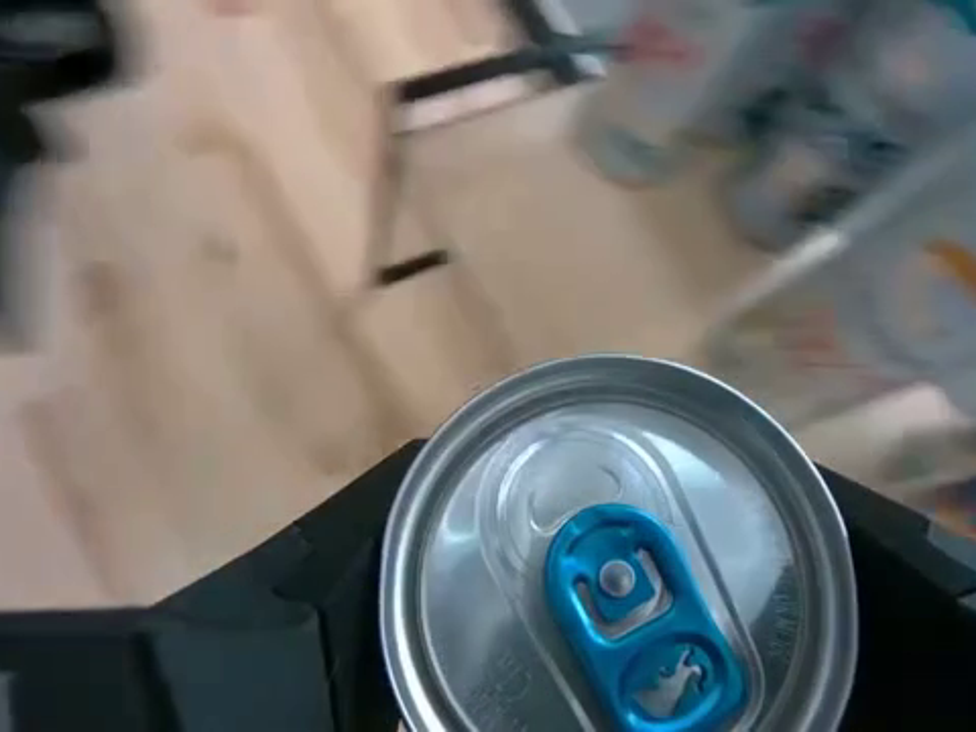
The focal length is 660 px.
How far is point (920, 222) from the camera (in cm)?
18.6
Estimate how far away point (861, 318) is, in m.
0.209
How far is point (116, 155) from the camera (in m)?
0.403
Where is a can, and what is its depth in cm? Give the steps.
Pixel: (619, 547)
Opposite edges: (383, 543), (846, 543)
Size in the image = 846 - 383 = 463 px
Physical size ≈ 5.2 cm
Depth = focal length × physical size / size in the image = 660 × 5.2 / 463 = 7.4 cm
